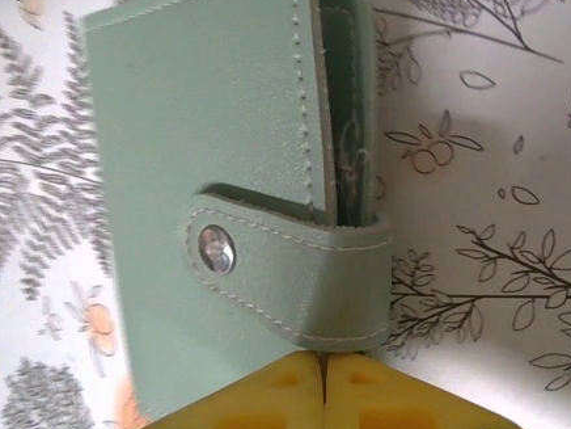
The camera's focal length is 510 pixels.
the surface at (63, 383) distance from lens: 188 millimetres
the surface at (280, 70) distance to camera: 86 millimetres
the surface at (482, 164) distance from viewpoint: 96 millimetres
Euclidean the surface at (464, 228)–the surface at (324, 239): 35 millimetres
